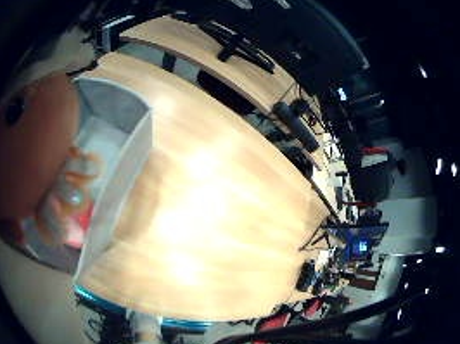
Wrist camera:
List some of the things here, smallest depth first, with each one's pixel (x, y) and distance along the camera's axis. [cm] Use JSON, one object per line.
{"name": "gray storage bin", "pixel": [113, 116], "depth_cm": 24.0}
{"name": "wooden desk", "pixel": [215, 222], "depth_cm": 37.7}
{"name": "black office chair", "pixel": [220, 90], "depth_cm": 70.0}
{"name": "black office chair", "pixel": [296, 156], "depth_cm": 133.3}

